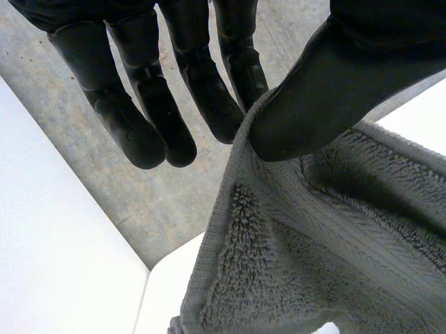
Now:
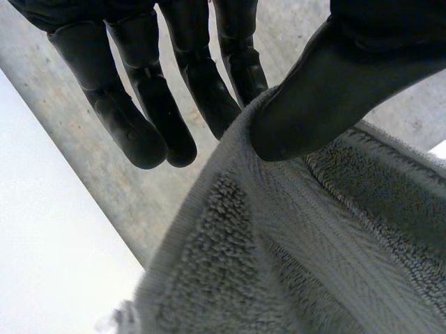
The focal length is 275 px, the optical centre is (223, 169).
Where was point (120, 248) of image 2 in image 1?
[81, 193]
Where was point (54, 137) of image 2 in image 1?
[1, 70]
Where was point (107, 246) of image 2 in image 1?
[65, 190]
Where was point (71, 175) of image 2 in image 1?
[23, 114]
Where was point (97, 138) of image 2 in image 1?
[53, 74]
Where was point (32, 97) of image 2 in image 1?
out of view
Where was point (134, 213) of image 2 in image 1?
[96, 159]
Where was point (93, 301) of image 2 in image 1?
[46, 240]
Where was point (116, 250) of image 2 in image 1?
[75, 194]
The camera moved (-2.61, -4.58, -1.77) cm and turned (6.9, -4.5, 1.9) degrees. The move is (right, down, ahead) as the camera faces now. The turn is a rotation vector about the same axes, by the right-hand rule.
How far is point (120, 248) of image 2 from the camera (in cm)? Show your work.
Same point in image 1: (81, 193)
Lens distortion: small
Without the rotation = (81, 193) rotated by (-6.9, 4.5, -1.9) degrees = (106, 230)
Shift in y = 230 - 248 = -18 px
Pixels from centre = 230 - 169 = 61 px
Depth = (focal length × move down - pixels from centre × move ahead) / shift = (275 × (-4.58) - 61 × (-1.77)) / (-18) = (-1259.5 - (-107.97)) / (-18) = -1151.53 / (-18) = 64.0 cm
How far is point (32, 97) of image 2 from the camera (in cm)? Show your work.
Same point in image 1: out of view, so can't triangulate
Depth by eye ≈ 64.3 cm
